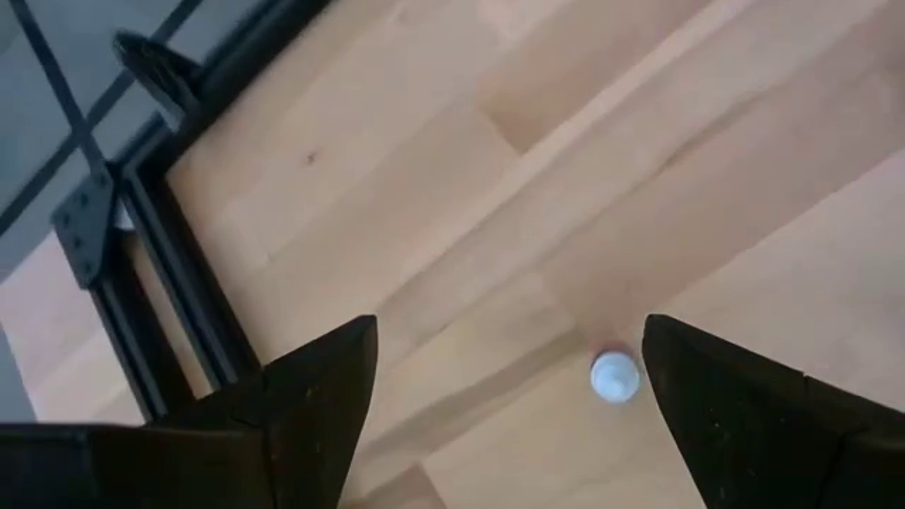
What is the separation between the fingertips and the small bottle near (614, 368)? Answer: around 88 millimetres
